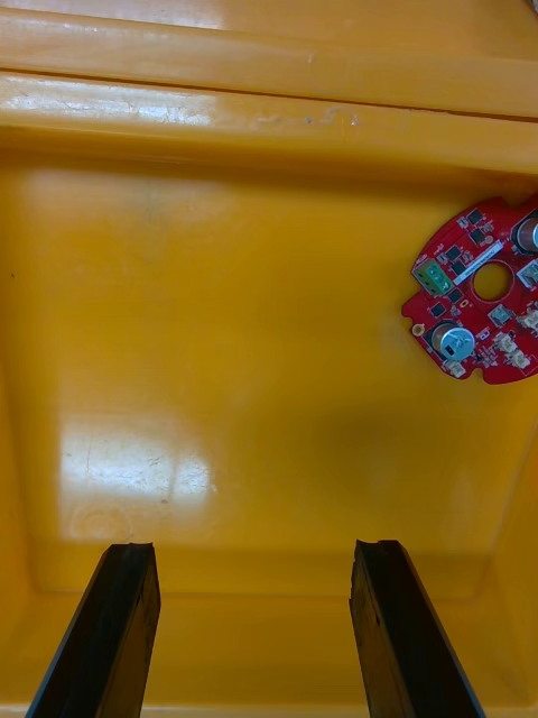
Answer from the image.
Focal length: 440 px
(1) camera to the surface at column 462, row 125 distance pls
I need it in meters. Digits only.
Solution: 0.138
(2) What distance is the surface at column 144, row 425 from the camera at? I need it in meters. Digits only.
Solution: 0.247
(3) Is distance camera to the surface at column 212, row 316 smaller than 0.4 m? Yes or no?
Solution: Yes
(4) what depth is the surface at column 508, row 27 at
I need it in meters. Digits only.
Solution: 0.185
